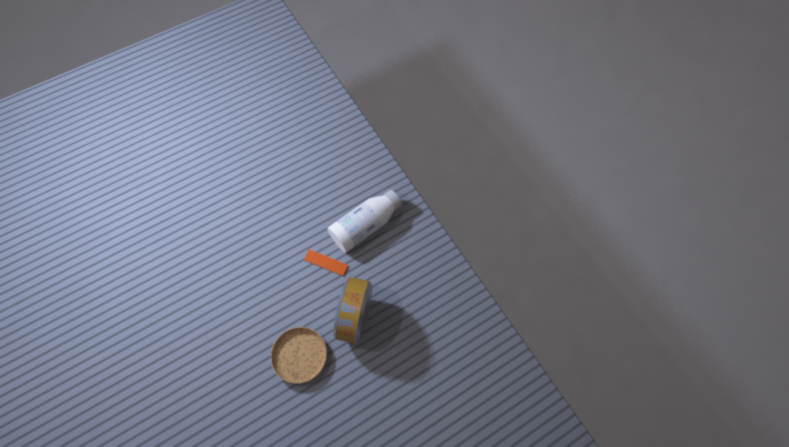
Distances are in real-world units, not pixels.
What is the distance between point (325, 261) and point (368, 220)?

0.090 m

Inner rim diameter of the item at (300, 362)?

0.073 m

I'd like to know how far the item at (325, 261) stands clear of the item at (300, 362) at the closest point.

0.090 m

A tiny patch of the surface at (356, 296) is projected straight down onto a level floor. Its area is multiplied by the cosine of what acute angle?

11 deg

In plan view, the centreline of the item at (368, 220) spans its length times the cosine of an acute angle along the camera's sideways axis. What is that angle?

39 deg

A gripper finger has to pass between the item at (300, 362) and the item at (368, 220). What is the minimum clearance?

0.120 m

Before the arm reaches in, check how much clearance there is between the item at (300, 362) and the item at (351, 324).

0.020 m

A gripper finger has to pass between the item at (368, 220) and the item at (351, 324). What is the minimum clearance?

0.050 m

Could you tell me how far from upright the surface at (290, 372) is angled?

89 deg

